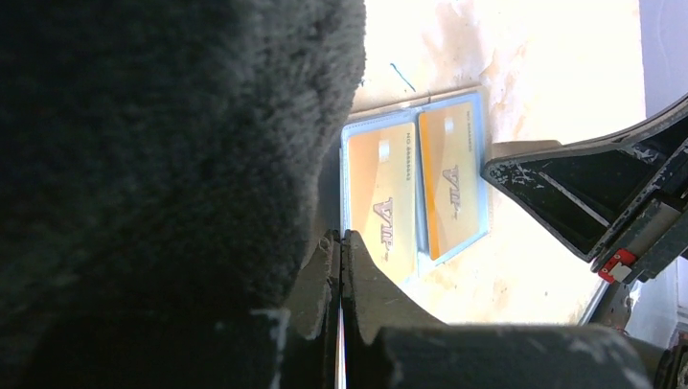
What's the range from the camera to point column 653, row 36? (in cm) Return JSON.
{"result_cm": 47.1}

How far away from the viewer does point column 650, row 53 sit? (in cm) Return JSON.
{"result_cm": 47.4}

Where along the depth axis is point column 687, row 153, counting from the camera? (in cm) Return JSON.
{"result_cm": 18.2}

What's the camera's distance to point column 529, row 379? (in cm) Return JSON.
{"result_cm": 3.1}

